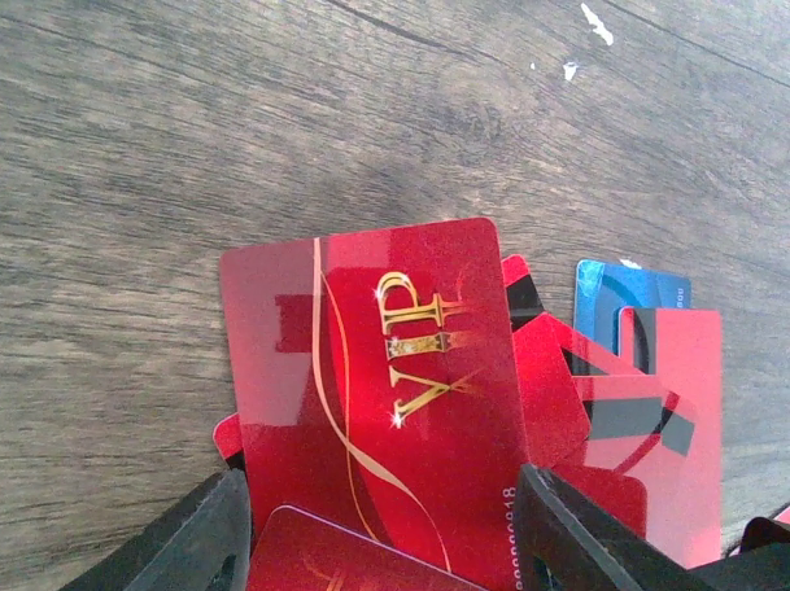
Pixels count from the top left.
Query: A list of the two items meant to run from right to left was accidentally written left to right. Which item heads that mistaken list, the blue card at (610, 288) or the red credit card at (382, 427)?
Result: the red credit card
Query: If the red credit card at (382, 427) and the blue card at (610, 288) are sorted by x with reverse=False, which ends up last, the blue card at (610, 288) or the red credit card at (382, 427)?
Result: the blue card
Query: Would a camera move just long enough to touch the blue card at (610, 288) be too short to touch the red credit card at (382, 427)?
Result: no
